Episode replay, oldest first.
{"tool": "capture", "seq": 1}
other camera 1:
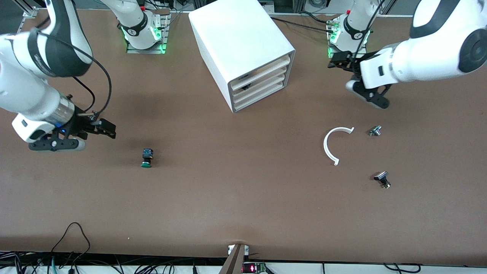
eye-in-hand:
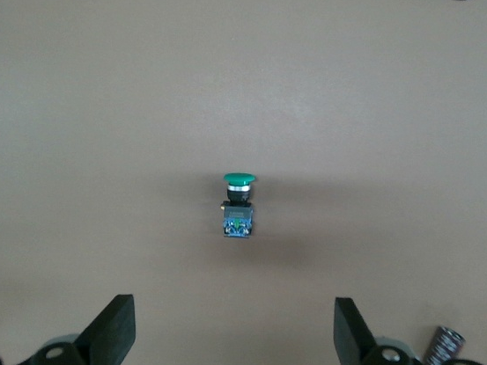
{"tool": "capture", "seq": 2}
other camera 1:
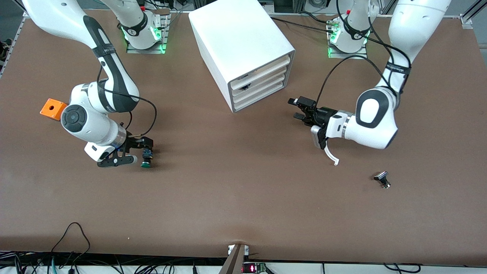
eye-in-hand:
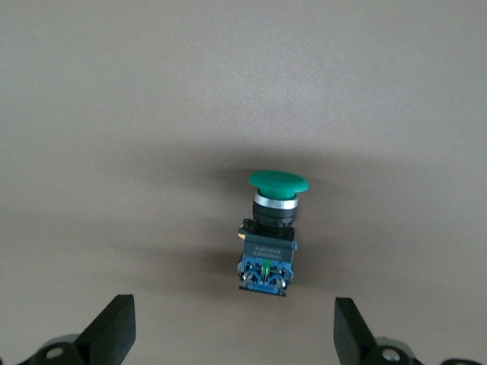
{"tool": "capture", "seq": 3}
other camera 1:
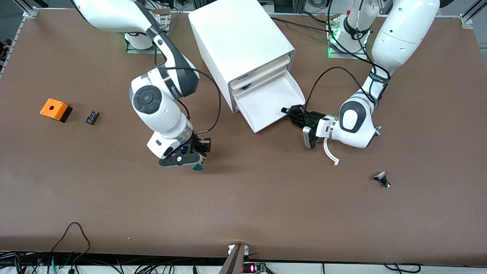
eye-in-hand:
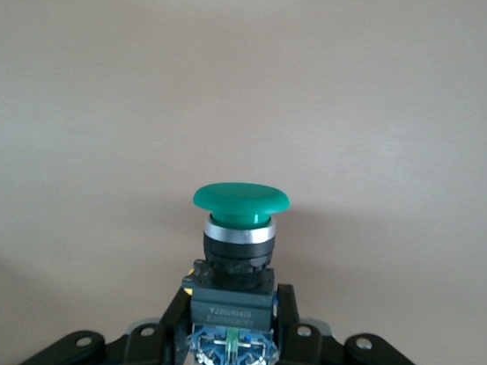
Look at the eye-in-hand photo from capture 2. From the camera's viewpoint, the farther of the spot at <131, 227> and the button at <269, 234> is the spot at <131, 227>.
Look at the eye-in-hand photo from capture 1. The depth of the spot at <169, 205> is 46.0 cm.
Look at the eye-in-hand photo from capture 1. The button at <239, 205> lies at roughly 42.3 cm from the camera.
